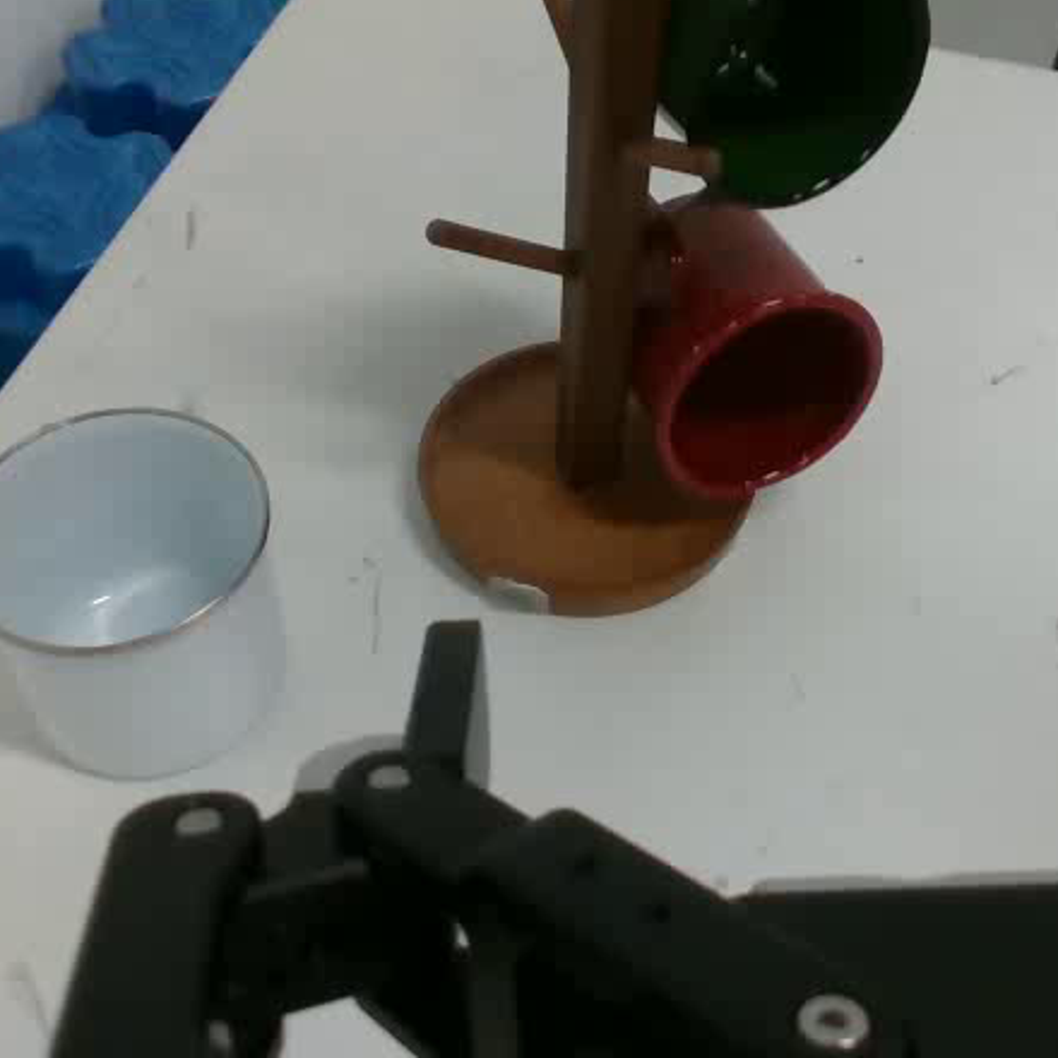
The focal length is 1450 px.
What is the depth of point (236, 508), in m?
0.546
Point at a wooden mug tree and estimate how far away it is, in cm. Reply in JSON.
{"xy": [547, 491], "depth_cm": 62.6}
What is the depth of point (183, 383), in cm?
68.0
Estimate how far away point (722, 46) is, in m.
0.449
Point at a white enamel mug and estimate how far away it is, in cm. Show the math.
Pixel: (109, 542)
Endpoints: (45, 428), (236, 739)
Apparent size = √((236 - 45)² + (739 - 428)²) = 365 px
Physical size ≈ 13.5 cm
Depth = focal length × physical size / apparent size = 1450 × 13.5 / 365 = 53.6 cm
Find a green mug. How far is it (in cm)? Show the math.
Pixel: (799, 25)
Endpoints: (666, 46), (923, 67)
Apparent size = √((923 - 666)² + (67 - 46)²) = 258 px
Physical size ≈ 8.7 cm
Depth = focal length × physical size / apparent size = 1450 × 8.7 / 258 = 48.9 cm
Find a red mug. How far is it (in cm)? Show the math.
Pixel: (756, 371)
Endpoints: (714, 497), (788, 245)
Apparent size = √((788 - 714)² + (497 - 245)²) = 263 px
Physical size ≈ 10.3 cm
Depth = focal length × physical size / apparent size = 1450 × 10.3 / 263 = 56.8 cm
